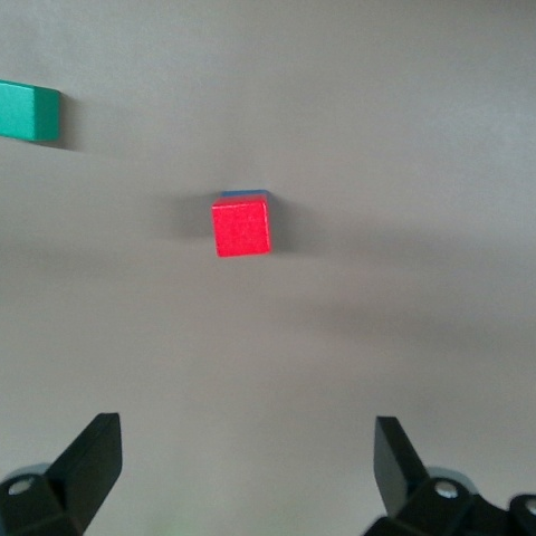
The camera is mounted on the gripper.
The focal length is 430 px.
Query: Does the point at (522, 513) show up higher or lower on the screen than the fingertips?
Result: The point at (522, 513) is lower in the photo.
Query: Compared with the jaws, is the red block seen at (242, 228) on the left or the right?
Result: Pretty sure it's left.
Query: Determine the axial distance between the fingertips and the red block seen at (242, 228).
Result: About 24.2 centimeters along the axis.
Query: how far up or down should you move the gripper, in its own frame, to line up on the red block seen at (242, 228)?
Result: Move the gripper 7.0 centimeters up.
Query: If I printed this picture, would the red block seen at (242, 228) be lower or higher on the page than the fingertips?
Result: In the picture, the red block seen at (242, 228) appears higher than the fingertips.
